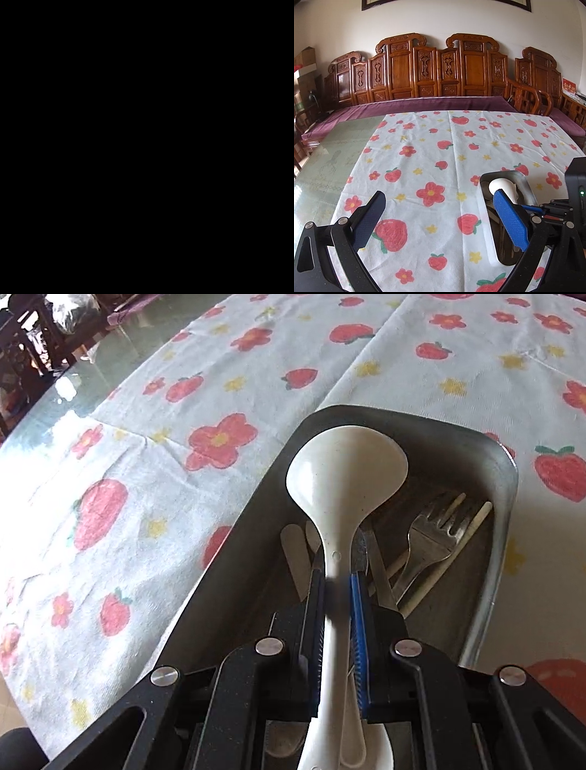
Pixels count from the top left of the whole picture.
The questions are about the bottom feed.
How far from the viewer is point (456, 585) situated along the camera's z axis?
171 millimetres

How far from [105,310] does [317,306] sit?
4.715 feet

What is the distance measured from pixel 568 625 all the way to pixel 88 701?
1.039ft

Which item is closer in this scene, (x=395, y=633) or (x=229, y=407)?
(x=395, y=633)

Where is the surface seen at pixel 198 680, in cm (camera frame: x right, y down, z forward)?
(-2.5, 3.9, 7.9)

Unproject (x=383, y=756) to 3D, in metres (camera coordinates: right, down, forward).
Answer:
(0.036, 0.103, 0.124)

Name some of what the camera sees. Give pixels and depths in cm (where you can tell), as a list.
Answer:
- white ladle (348, 470): 13.5 cm
- fork (430, 545): 16.2 cm
- steel tray (495, 561)

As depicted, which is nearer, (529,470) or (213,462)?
(529,470)

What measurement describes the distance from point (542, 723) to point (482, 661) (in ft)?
0.369

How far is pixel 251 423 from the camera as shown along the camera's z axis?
11.20 inches

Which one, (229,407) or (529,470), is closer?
(529,470)

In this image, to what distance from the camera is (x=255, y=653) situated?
8.1 cm

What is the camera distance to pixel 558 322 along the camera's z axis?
0.882ft

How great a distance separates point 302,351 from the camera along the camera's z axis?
12.97 inches

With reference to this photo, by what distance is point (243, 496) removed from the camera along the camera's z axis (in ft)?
0.800

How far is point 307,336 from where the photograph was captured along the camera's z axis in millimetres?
346

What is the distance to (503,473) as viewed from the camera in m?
0.147

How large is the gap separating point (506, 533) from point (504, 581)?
0.053 metres
